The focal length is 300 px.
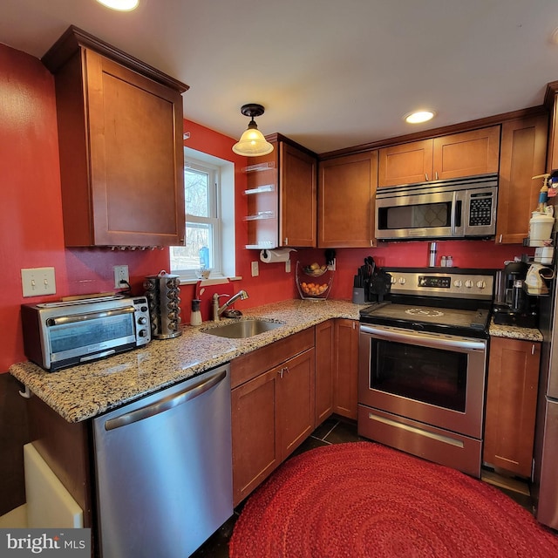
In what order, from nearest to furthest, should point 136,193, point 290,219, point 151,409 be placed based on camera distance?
point 151,409
point 136,193
point 290,219

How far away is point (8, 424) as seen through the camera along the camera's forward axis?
1.26 m

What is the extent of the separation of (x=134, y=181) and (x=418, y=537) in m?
2.08

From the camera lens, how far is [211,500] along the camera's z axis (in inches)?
53.0

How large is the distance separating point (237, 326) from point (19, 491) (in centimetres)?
129

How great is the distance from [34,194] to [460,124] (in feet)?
8.19

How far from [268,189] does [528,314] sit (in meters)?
1.84

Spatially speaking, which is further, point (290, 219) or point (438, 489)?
point (290, 219)

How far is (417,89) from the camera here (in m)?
1.63

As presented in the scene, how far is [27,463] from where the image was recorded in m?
1.25

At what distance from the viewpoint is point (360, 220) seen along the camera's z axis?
2523mm

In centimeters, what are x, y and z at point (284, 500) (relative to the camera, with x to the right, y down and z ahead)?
(3, 118, 161)

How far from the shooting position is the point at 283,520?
1486 millimetres

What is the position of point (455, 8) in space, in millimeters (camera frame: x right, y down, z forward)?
(631, -967, 1087)

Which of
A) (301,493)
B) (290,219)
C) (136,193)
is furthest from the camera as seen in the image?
(290,219)

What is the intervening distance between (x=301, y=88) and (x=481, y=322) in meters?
1.69

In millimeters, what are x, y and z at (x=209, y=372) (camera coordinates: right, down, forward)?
(-299, 404, 1312)

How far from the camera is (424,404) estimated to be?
192 cm

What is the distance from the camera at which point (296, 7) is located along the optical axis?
1.08m

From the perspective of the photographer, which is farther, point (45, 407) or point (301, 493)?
point (301, 493)

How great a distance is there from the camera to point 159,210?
4.93 ft

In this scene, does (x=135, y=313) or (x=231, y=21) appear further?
(x=135, y=313)

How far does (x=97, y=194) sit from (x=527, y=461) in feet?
8.42
